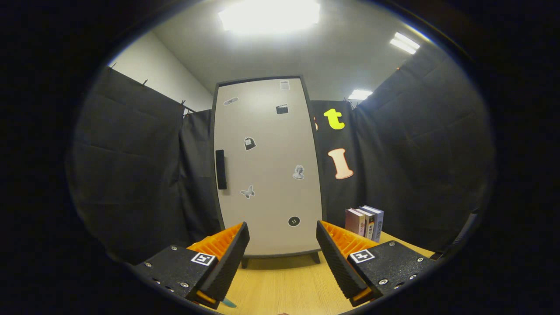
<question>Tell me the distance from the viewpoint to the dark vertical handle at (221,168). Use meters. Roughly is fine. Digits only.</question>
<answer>0.42</answer>
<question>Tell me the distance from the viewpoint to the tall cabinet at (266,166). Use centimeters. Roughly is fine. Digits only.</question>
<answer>43</answer>
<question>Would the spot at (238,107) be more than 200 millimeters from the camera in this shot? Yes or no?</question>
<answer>Yes</answer>
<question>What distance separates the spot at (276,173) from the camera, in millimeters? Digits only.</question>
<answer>432</answer>
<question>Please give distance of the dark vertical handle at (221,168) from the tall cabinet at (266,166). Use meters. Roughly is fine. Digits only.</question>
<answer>0.14</answer>
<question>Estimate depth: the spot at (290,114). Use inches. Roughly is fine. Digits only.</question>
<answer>18</answer>
